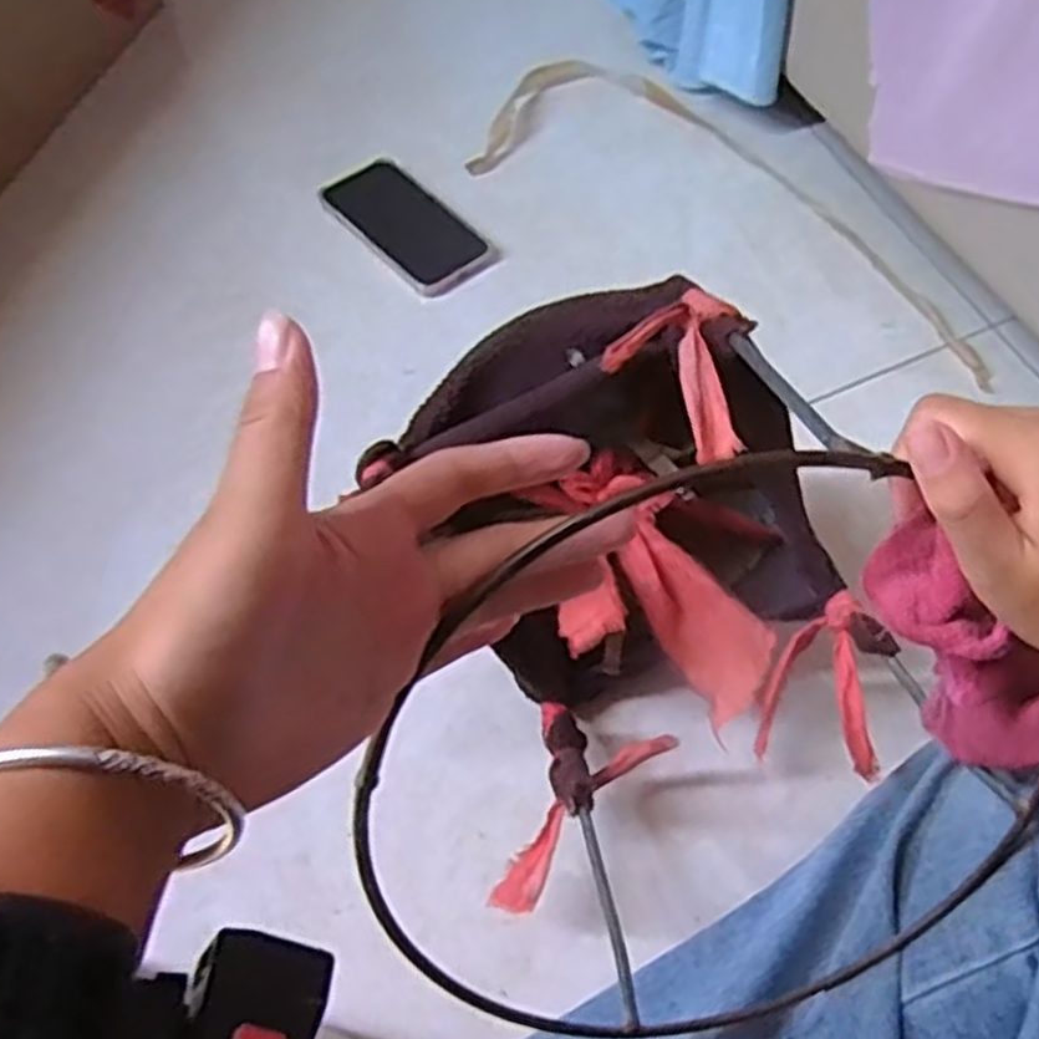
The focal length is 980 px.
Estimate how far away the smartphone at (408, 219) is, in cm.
81.5
